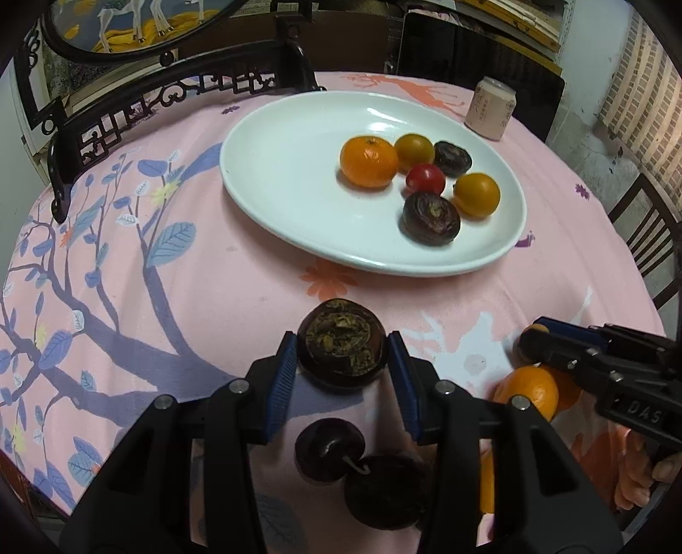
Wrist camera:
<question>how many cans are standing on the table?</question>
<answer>just one</answer>
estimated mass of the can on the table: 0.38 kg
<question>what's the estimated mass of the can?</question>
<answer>the can's estimated mass is 0.38 kg.</answer>
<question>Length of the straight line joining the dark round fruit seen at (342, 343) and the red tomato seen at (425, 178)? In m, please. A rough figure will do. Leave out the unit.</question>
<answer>0.13</answer>
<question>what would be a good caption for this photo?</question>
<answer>a gripper reaches for a dark round fruit on a table with a patterned pink cloth.</answer>
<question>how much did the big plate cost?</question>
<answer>i can't tell what the plate cost from a photo.</answer>
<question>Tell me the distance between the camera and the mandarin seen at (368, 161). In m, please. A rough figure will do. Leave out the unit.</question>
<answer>0.17</answer>
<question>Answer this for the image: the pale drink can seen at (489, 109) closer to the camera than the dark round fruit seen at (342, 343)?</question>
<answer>no</answer>
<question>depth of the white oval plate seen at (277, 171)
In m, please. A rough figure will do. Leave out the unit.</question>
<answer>0.20</answer>
